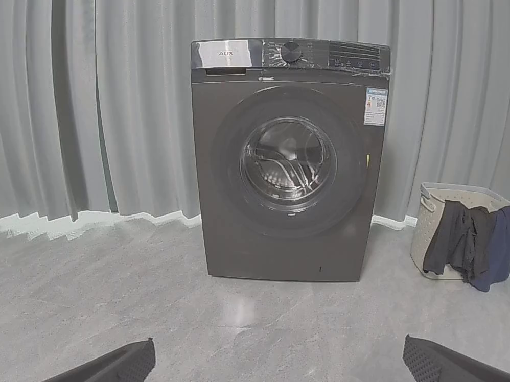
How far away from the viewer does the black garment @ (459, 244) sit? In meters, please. 0.861 m
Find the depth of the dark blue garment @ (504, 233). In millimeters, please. 827 mm
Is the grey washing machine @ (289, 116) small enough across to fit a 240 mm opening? nope
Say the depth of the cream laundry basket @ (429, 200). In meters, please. 0.971 m
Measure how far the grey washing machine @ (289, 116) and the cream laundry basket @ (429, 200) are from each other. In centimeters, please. 65.6 cm
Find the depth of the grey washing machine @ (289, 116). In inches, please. 29.8 in
